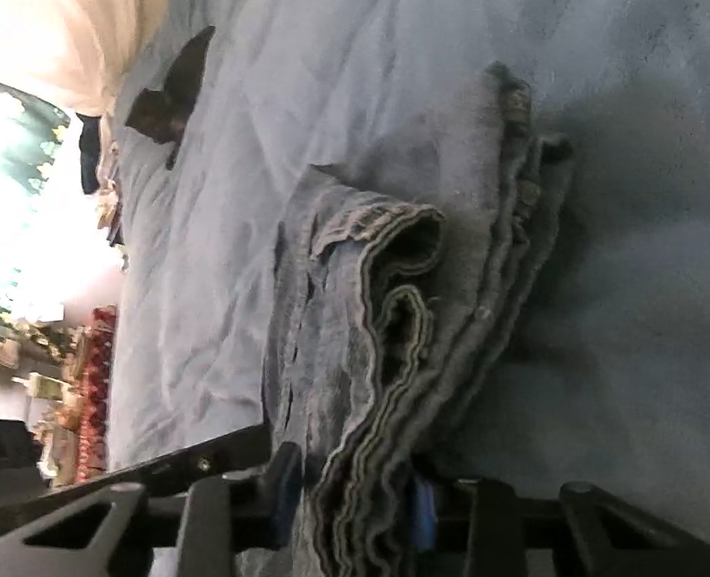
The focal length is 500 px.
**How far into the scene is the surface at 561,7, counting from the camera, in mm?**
134mm.

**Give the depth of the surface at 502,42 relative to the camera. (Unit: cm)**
15.8cm.

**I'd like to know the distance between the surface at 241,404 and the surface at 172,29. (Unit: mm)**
1353mm.

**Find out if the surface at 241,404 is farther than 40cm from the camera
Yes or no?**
No.

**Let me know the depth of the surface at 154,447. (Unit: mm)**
473mm.

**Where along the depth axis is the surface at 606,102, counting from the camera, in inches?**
4.8in.

